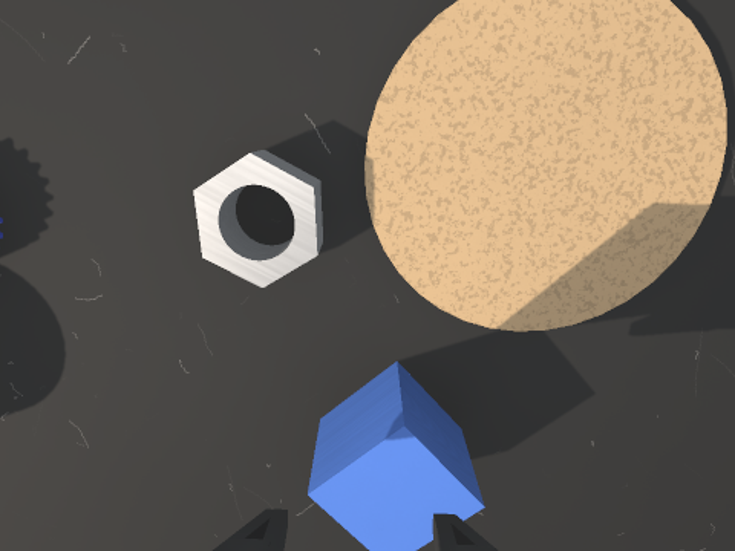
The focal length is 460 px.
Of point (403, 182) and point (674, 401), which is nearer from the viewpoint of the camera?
point (403, 182)

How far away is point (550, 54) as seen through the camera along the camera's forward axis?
0.403ft

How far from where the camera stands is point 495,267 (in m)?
0.141

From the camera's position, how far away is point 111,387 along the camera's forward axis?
16.0 cm

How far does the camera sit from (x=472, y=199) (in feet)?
0.442

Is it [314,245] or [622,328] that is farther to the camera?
[622,328]

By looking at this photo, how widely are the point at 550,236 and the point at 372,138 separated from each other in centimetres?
6.0

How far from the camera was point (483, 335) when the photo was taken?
153 millimetres

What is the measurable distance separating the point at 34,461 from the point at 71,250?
8.7cm

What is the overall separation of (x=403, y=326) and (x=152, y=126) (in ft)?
0.319

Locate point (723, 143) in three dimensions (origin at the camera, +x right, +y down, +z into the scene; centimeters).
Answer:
(9.8, -3.6, 13.0)

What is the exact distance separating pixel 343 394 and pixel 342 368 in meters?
0.010

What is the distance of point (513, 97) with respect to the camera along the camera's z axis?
12.6 cm

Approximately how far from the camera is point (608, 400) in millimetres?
160

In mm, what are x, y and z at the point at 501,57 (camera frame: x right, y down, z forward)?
(35, -58, 123)

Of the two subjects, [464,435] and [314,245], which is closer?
[314,245]

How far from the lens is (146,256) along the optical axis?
14.5 centimetres
